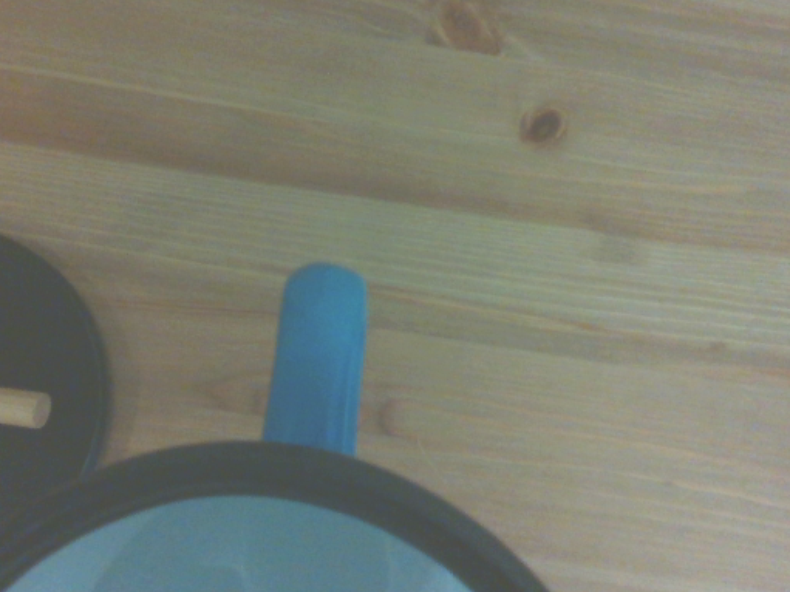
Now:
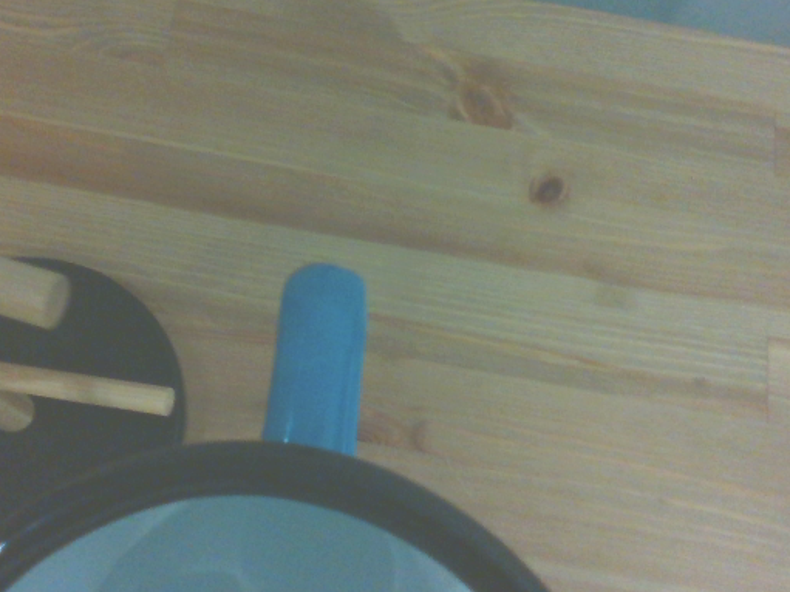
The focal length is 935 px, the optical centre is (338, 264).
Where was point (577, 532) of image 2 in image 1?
[572, 525]
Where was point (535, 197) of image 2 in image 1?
[527, 135]
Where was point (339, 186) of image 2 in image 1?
[295, 126]
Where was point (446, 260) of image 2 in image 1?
[420, 211]
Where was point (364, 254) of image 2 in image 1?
[324, 206]
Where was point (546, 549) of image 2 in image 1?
[536, 546]
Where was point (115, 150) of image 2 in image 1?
[31, 90]
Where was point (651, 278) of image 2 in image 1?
[662, 228]
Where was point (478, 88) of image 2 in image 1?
[459, 6]
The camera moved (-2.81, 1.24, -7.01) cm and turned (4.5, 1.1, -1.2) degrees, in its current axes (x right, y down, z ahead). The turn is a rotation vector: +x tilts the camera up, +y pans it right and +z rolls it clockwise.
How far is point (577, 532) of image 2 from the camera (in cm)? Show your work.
In image 1: (572, 525)
Lens distortion: small
Without the rotation = (572, 525) rotated by (-4.5, -1.1, 1.2) degrees = (552, 609)
Parallax in y = 609 − 532 = 77 px
Pixels from centre = 609 − 264 = 345 px
Depth = (focal length × move down − pixels from centre × move ahead) / parallax = (935 × 1.24 − 345 × (-7.01)) / 77 = (1159.4 − (-2418.45)) / 77 = 3577.85 / 77 = 46.5 cm
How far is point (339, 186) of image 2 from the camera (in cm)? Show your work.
In image 1: (295, 126)
Lens distortion: small
Without the rotation = (295, 126) rotated by (-4.5, -1.1, 1.2) degrees = (280, 199)
Parallax in x = 280 − 339 = -59 px
Pixels from centre = 280 − 338 = -58 px
Depth = (focal length × move right − pixels from centre × move ahead) / parallax = (935 × (-2.81) − (-58) × (-7.01)) / (-59) = (-2627.35 − 406.58) / (-59) = -3033.93 / (-59) = 51.4 cm
